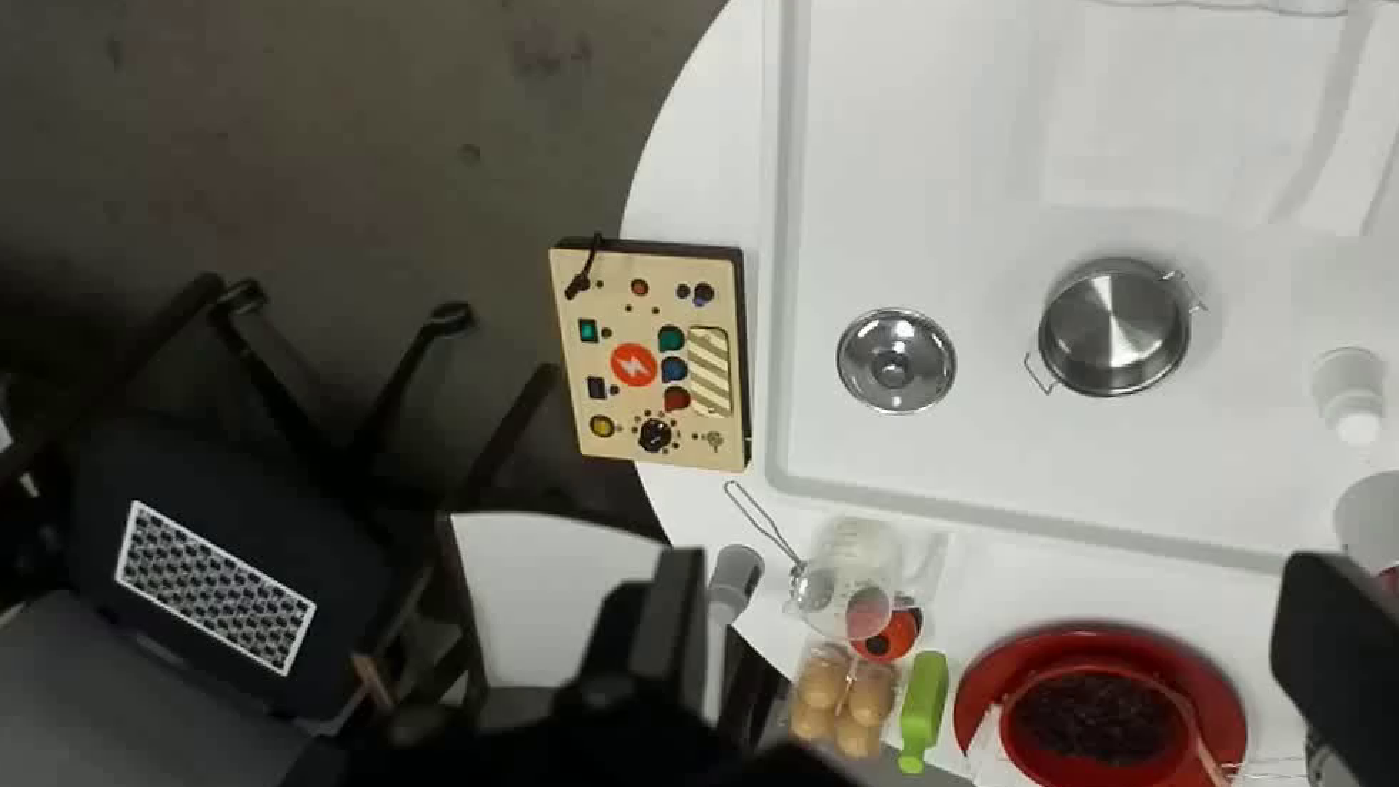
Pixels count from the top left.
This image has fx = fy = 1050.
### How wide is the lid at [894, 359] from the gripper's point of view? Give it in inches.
3.7

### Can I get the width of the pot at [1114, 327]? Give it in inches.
4.0

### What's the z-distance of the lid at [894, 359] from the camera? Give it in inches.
32.4

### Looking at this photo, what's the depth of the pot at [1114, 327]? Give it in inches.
29.2

